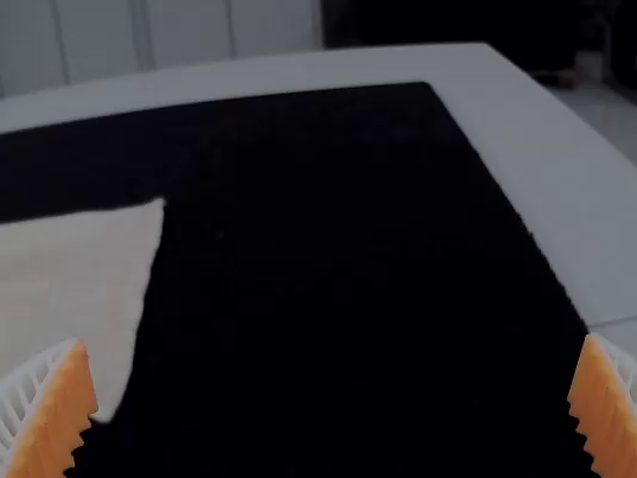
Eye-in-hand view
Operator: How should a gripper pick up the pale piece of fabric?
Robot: Pinch a corner and lift gently.
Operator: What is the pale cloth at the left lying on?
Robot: The pale cloth is lying on a black mat or cloth.
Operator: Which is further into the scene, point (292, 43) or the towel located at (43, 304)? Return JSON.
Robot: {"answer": "point (292, 43)"}
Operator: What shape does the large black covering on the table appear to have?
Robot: It appears to be rectangular, with straight edges.
